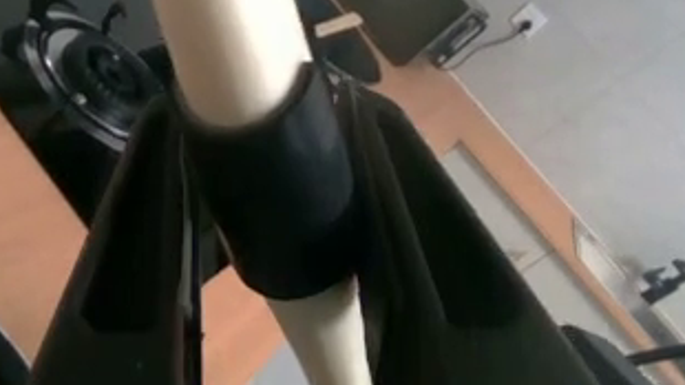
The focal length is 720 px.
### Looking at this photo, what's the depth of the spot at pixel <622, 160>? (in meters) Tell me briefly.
1.89 metres, roughly.

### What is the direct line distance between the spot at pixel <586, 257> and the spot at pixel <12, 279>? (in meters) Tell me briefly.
I'd say 1.55 metres.

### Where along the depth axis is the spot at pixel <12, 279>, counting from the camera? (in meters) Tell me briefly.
It's about 0.51 metres away.

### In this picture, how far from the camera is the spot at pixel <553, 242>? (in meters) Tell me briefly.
1.74 metres from the camera.

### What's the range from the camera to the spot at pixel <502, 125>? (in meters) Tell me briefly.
Around 1.94 metres.

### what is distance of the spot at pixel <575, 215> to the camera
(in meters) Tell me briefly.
Estimated at 1.94 metres.

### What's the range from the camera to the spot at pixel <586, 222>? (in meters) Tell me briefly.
Estimated at 1.95 metres.

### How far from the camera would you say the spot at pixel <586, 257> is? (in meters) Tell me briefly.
Maybe 1.83 metres.

